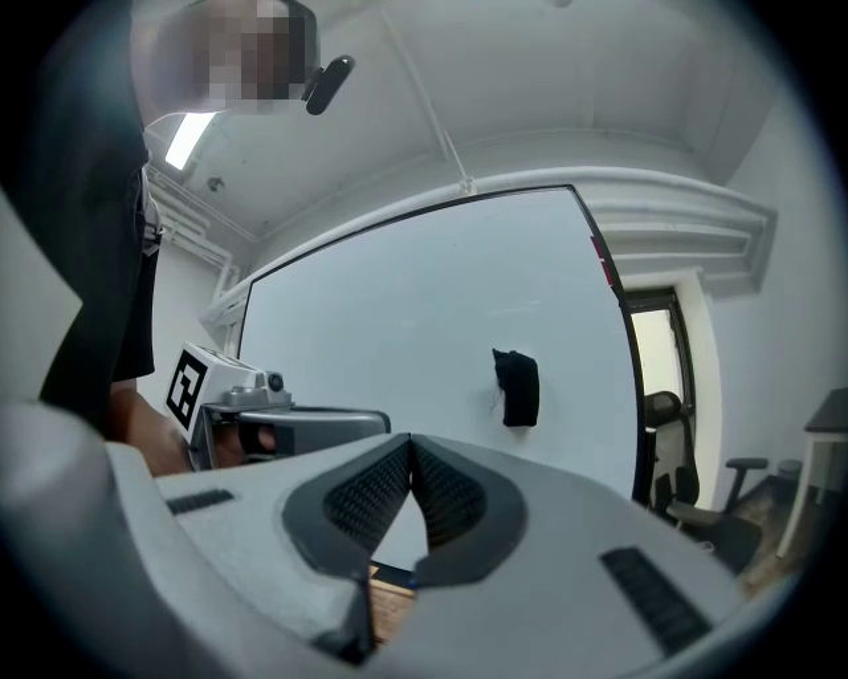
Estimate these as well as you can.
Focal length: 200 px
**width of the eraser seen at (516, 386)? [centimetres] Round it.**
Approximately 7 cm.

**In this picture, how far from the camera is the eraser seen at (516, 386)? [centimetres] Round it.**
32 cm.

